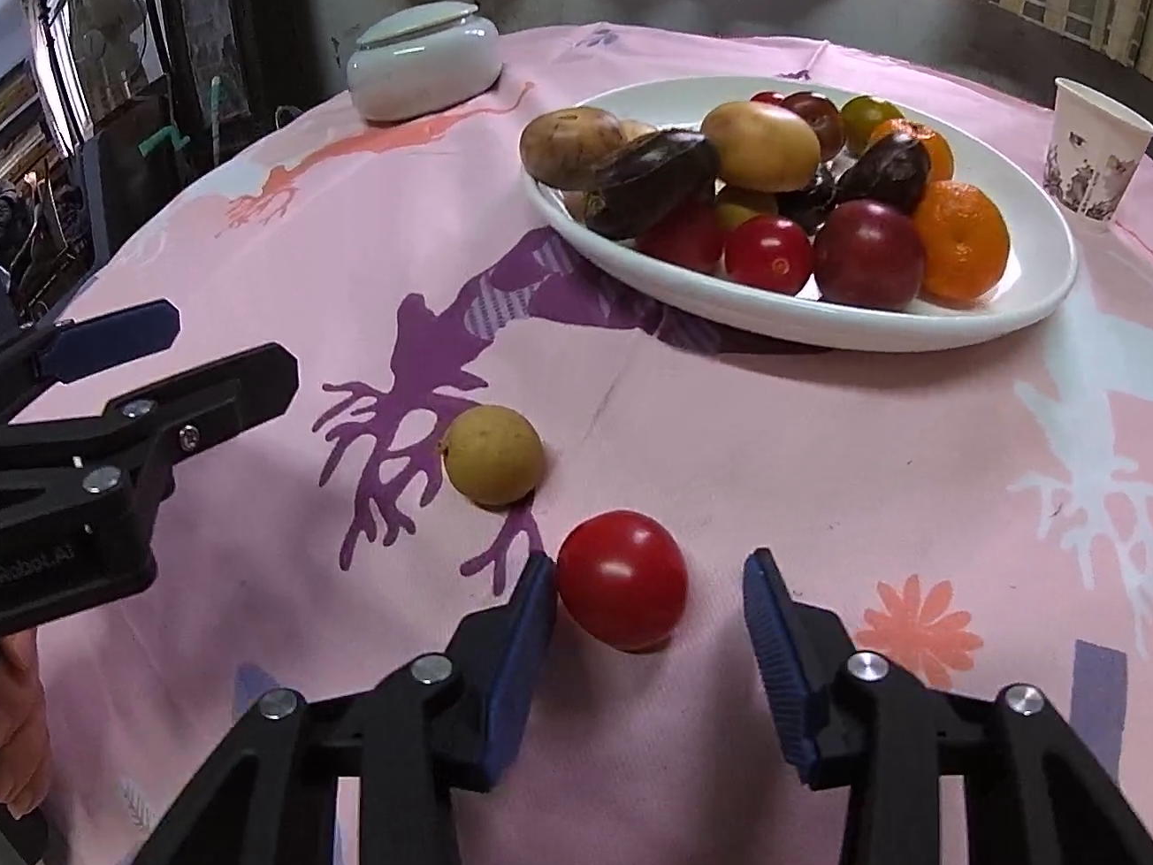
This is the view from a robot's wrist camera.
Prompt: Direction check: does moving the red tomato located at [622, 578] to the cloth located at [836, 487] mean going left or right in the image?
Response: Right.

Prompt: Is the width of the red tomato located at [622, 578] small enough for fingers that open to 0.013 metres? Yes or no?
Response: No.

